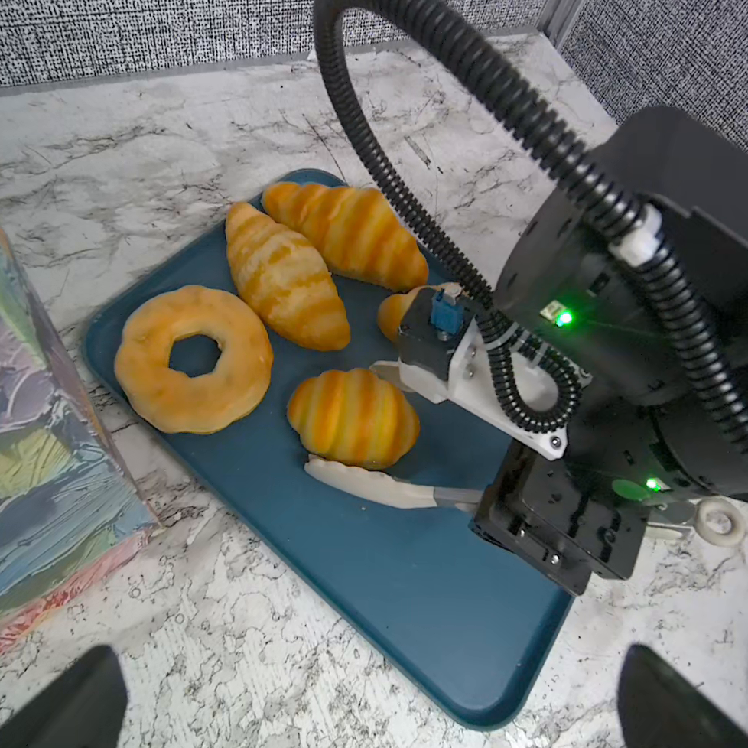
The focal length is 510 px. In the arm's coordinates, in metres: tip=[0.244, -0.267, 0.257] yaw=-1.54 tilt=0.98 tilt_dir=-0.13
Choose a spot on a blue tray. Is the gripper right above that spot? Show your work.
Blue tray: pixel (443, 601)
Spot straight below the gripper: (266, 677)
Offset right in the image ≈ 0.114 m
Offset up in the image ≈ 0.040 m
Image right, in the arm's axes = (cos(yaw), sin(yaw)) = (cos(-1.54), sin(-1.54)) = (0.031, -1.000)
Image up, in the arm's axes = (-sin(yaw), cos(yaw)) = (1.000, 0.031)
Move = offset right × image right + offset up × image up = 0.114 × (0.031, -1.000) + 0.040 × (1.000, 0.031) = (0.044, -0.113) m
Target = tip + move = (0.244, -0.267) + (0.044, -0.113) = (0.288, -0.380) m
Distance to move = √(0.044² + (-0.113)²) = 0.121 m
Lined up (within 0.02 m)? 0.121 ≥ 0.02, so no
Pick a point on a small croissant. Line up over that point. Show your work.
Small croissant: pixel (346, 222)
Spot straight below the gripper: (266, 677)
Offset right in the image ≈ 0.037 m
Offset up in the image ≈ 0.298 m
Image right, in the arm's axes = (cos(yaw), sin(yaw)) = (cos(-1.54), sin(-1.54)) = (0.031, -1.000)
Image up, in the arm's axes = (-sin(yaw), cos(yaw)) = (1.000, 0.031)
Move = offset right × image right + offset up × image up = 0.037 × (0.031, -1.000) + 0.298 × (1.000, 0.031) = (0.299, -0.028) m
Target = tip + move = (0.244, -0.267) + (0.299, -0.028) = (0.543, -0.295) m
Distance to move = √(0.299² + (-0.028)²) = 0.300 m
Lined up before moving (within 0.02 m)? 0.300 ≥ 0.02, so no
